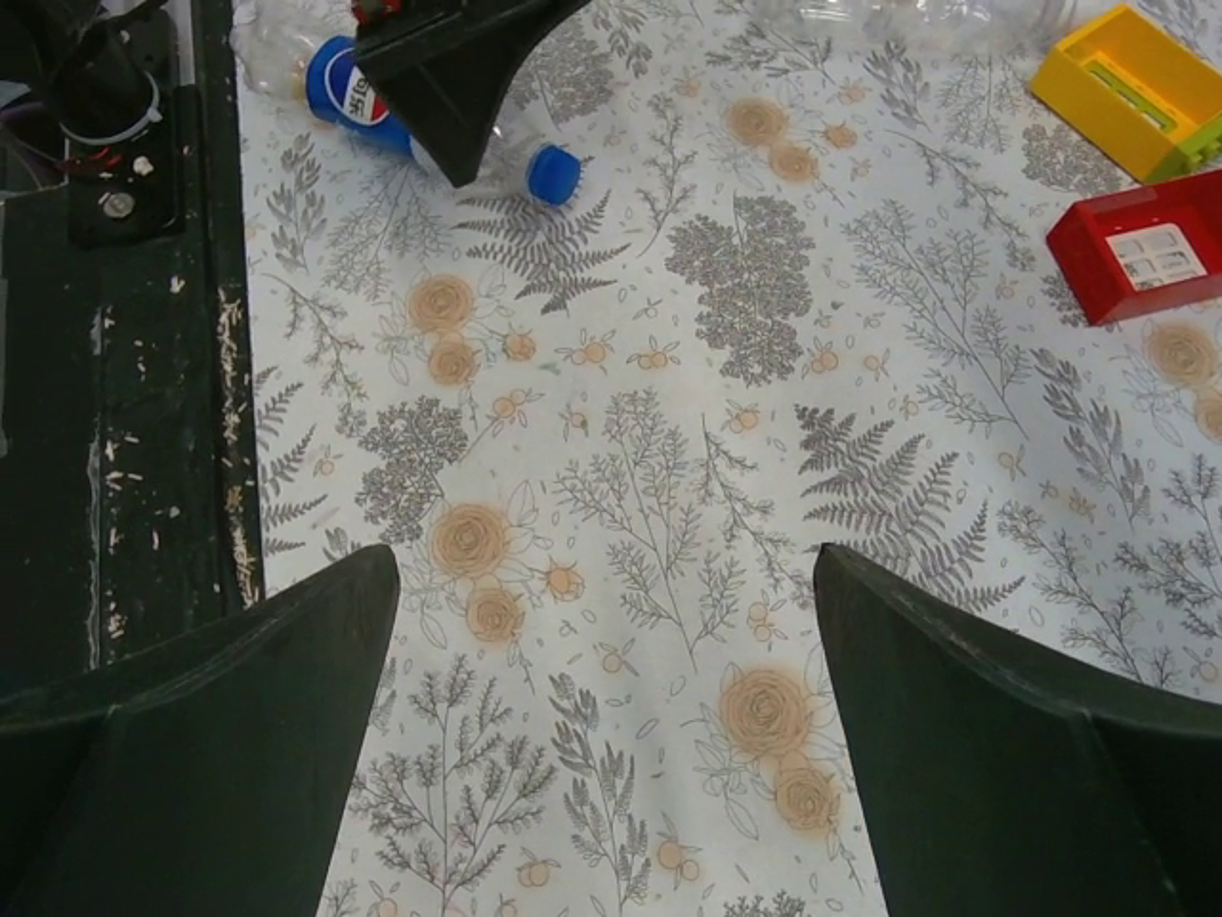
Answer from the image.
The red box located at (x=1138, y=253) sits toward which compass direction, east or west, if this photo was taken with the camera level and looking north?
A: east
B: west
A
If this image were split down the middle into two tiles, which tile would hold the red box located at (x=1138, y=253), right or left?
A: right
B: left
A
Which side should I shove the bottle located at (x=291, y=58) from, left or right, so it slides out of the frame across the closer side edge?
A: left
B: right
B
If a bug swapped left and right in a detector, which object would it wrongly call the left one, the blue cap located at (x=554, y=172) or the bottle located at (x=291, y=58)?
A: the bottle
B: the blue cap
B
